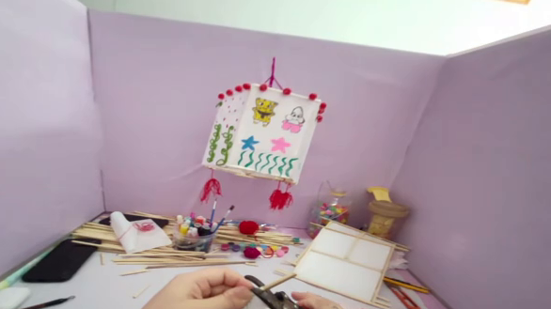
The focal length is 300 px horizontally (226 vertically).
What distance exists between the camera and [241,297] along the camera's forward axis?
227mm

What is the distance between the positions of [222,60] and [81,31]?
285mm

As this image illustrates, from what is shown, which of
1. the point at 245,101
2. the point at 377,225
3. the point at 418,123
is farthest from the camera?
the point at 418,123

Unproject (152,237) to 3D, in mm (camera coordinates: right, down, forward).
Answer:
(-279, 243, 615)

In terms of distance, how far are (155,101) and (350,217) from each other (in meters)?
0.629

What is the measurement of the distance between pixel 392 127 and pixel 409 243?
0.376 meters

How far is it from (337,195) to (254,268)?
1.107 feet

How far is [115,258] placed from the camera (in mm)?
537

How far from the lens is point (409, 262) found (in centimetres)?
63.3

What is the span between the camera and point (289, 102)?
57.3 centimetres

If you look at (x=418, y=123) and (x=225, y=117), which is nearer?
(x=225, y=117)

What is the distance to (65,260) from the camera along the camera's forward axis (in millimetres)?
498

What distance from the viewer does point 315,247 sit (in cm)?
62.6

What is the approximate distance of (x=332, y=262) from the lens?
1.901 ft

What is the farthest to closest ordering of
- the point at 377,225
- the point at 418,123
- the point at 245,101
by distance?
the point at 418,123 > the point at 377,225 > the point at 245,101

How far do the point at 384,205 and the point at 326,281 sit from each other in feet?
0.899

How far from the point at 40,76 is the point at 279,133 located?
1.360 feet

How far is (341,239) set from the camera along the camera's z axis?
0.654 metres

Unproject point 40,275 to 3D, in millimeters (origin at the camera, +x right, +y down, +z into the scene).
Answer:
(-418, 277, 445)

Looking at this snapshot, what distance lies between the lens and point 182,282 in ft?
0.726

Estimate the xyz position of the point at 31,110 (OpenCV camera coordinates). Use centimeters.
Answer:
(-39.9, -9.4, 49.9)
